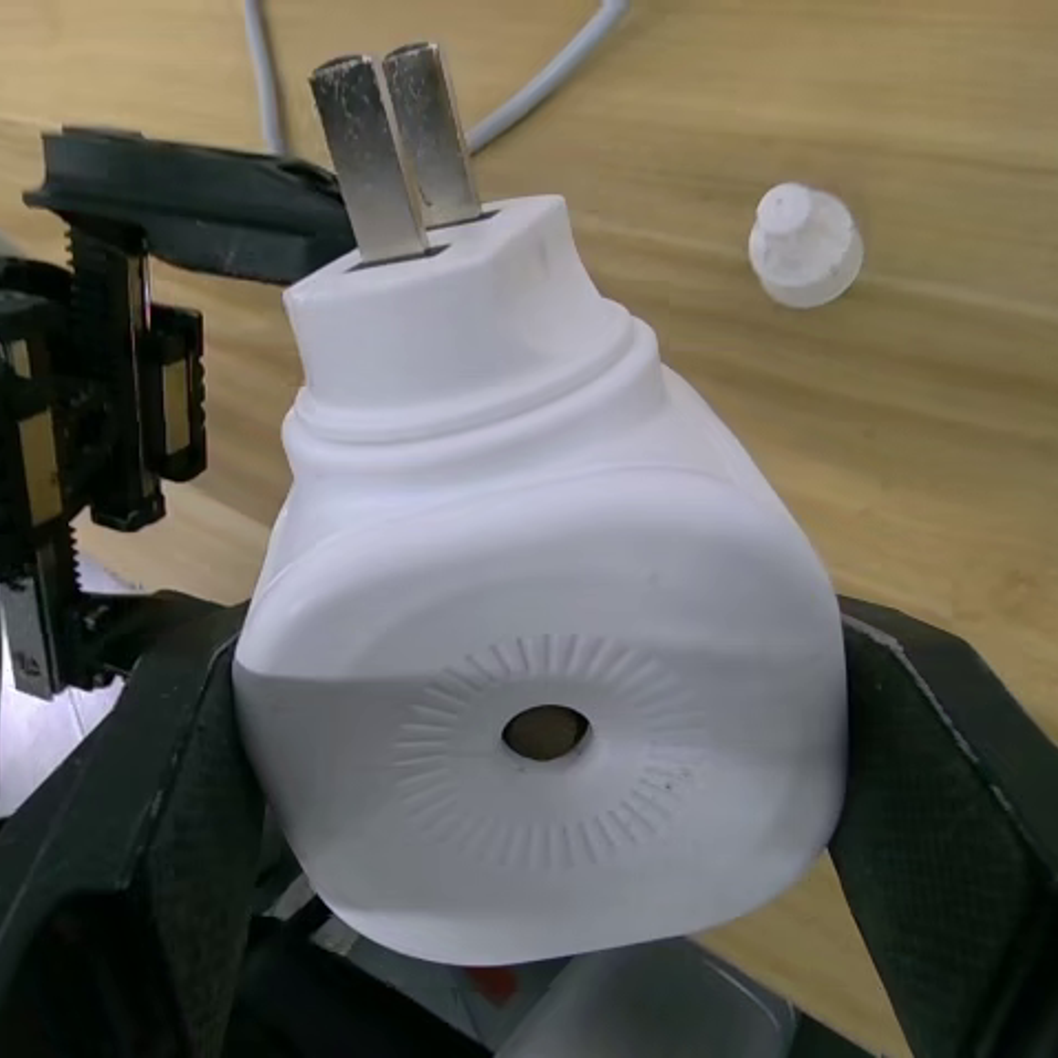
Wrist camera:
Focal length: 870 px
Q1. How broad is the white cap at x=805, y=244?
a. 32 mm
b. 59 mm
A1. a.

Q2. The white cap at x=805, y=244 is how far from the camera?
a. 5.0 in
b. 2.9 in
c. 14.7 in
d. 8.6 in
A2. d.

